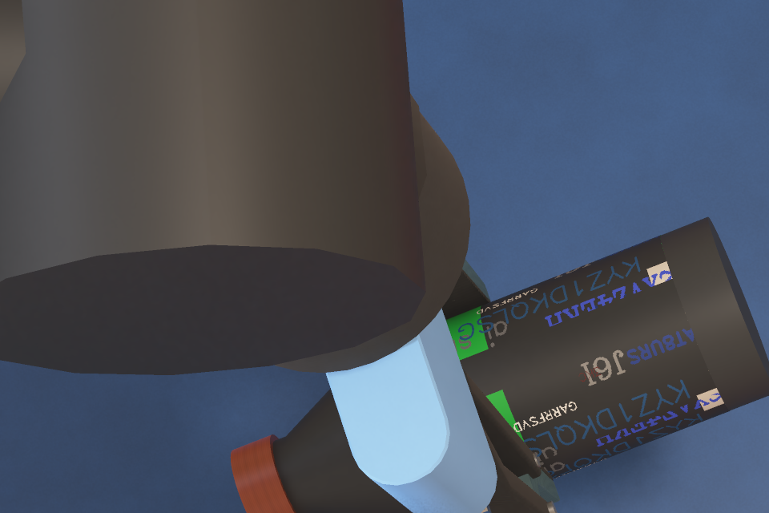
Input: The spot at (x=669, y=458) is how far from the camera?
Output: Roughly 1.169 m.
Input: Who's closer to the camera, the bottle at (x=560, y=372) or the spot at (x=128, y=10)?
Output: That would be the spot at (x=128, y=10).
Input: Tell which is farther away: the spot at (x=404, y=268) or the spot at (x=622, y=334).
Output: The spot at (x=622, y=334), by depth.
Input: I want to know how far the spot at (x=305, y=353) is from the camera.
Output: It's 0.718 m away.
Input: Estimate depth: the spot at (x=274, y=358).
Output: It's about 0.720 m away.
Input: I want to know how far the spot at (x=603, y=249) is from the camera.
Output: The camera is 1.192 m from the spot at (x=603, y=249).
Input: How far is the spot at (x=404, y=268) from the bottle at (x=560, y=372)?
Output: Around 0.291 m, point to point.
